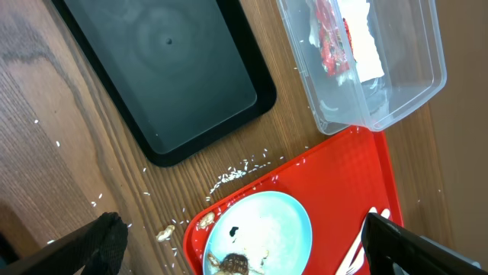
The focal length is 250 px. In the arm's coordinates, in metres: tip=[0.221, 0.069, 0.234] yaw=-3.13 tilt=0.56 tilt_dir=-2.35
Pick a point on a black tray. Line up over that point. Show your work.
Black tray: pixel (168, 69)
Going straight down, the gripper lands at: (164, 150)
Gap right in the image ≈ 0.006 m
Gap up in the image ≈ 0.105 m
Image right, in the arm's axes = (cos(yaw), sin(yaw)) = (cos(-3.13), sin(-3.13)) = (-1.000, -0.012)
Image up, in the arm's axes = (-sin(yaw), cos(yaw)) = (0.012, -1.000)
Move = gap right × image right + gap up × image up = 0.006 × (-1.000, -0.012) + 0.105 × (0.012, -1.000) = (-0.005, -0.105) m
New position = tip + move = (0.221, 0.069) + (-0.005, -0.105) = (0.216, -0.036) m
Distance to move = √((-0.005)² + (-0.105)²) = 0.105 m
Lined up already (within 0.02 m)? 0.105 ≥ 0.02, so no
